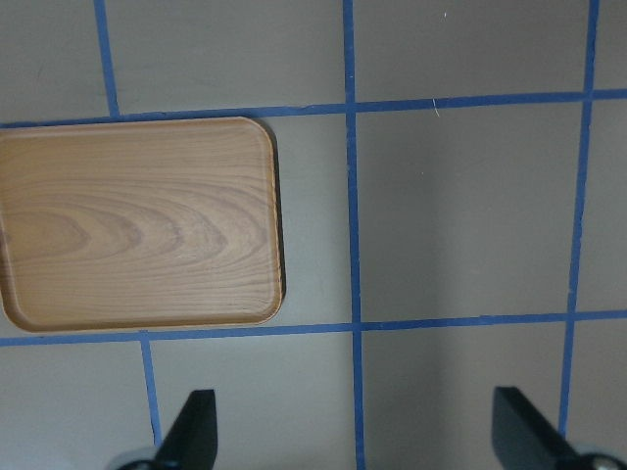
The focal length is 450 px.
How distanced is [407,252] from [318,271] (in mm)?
99

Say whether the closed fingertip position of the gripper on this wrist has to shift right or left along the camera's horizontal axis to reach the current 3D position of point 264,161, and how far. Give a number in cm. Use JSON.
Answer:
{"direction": "left", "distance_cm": 6.8}

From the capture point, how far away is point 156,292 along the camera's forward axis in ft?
1.648

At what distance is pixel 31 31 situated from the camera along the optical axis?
446 mm

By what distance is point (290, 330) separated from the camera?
1.682 feet

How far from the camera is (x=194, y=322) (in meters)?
0.510

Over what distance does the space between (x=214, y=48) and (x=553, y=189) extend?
0.378 m

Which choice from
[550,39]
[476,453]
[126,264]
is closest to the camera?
[550,39]

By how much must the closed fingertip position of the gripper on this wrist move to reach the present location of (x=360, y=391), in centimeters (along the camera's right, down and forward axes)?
(3.7, 12.5, 36.9)

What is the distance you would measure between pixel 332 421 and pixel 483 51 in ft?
1.440

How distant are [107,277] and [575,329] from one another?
0.527 m

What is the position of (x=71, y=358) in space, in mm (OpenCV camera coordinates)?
(-284, 144, 520)

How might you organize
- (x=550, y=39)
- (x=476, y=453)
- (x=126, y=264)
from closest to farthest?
(x=550, y=39), (x=126, y=264), (x=476, y=453)

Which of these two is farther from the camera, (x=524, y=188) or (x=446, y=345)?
(x=446, y=345)

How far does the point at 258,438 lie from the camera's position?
1.779ft

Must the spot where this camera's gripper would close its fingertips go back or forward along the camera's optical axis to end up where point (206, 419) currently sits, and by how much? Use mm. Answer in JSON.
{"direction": "back", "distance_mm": 26}

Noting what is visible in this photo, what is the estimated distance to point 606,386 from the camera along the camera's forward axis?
1.728ft

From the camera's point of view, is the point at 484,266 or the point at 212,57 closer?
the point at 212,57

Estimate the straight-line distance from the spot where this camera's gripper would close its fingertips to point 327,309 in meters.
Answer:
0.348

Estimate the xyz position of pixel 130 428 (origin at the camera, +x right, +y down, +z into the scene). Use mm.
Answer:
(-223, 232, 539)

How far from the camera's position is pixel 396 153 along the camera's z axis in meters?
0.471

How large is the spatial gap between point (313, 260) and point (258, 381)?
159mm

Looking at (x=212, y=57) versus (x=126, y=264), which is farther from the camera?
(x=126, y=264)

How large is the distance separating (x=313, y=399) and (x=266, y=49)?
0.389m

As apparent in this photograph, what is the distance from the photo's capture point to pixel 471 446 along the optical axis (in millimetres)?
544

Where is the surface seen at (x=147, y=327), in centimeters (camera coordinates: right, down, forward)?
(-19.2, 10.6, 51.1)

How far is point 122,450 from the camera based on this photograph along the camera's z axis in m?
0.546
